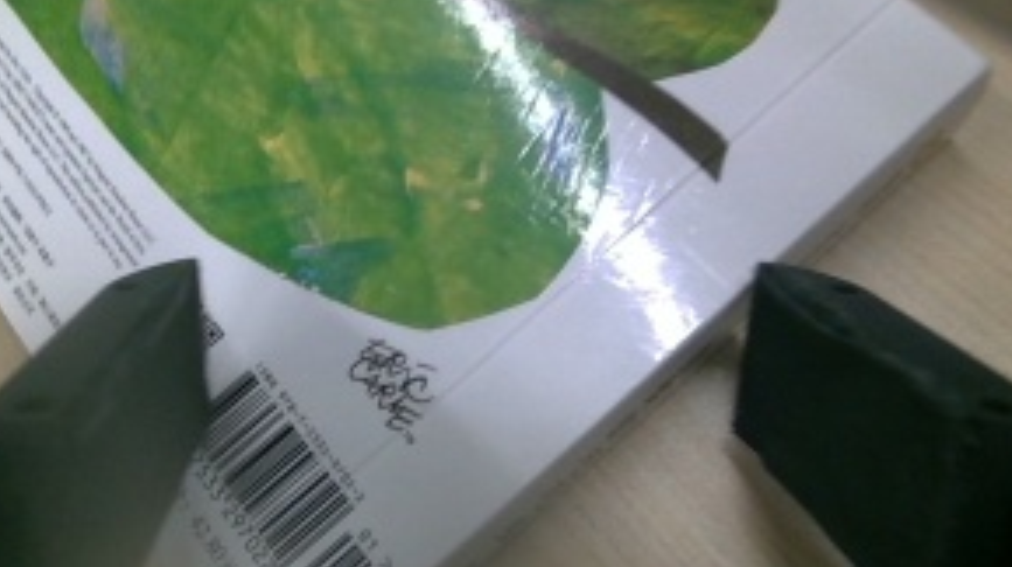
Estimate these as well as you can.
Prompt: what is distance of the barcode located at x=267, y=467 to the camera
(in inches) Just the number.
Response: 3.5

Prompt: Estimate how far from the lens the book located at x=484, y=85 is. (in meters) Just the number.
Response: 0.100

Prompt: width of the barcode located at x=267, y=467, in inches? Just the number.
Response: 0.4

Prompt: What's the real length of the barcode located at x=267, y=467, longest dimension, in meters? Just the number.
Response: 0.021

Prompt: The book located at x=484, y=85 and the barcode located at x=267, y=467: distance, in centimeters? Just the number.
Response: 5.5

